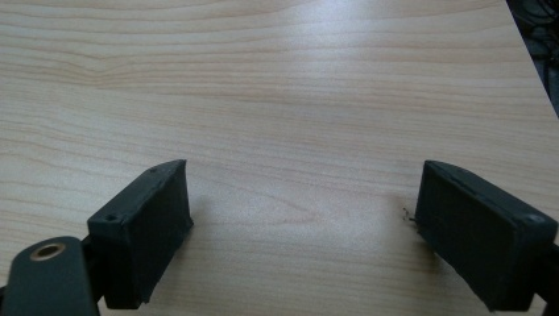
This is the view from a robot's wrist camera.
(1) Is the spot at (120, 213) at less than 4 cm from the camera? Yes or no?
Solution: No.
